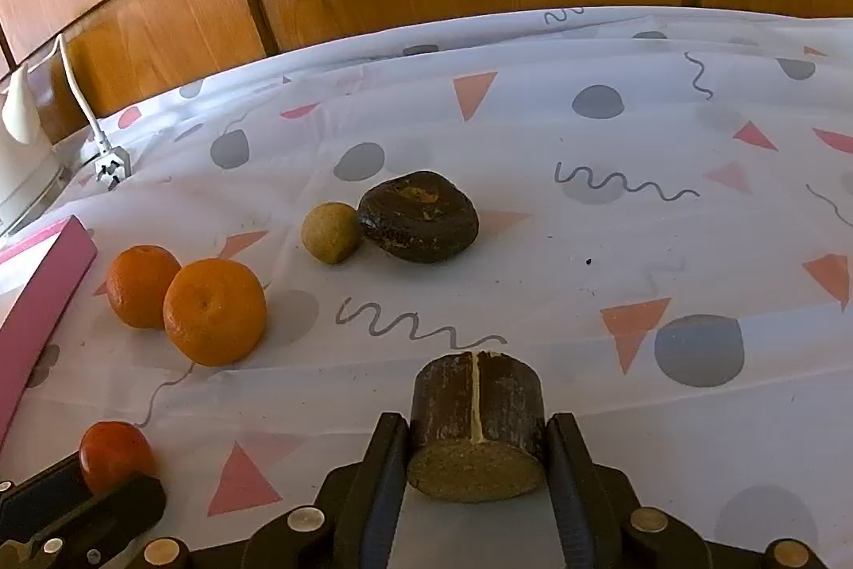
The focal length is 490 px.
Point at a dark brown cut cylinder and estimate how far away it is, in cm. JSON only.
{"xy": [479, 403], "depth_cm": 11.1}
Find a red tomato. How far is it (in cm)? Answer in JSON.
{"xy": [113, 446], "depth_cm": 12.3}
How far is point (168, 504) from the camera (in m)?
0.13
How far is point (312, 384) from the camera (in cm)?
15.8
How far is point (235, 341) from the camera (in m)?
0.16
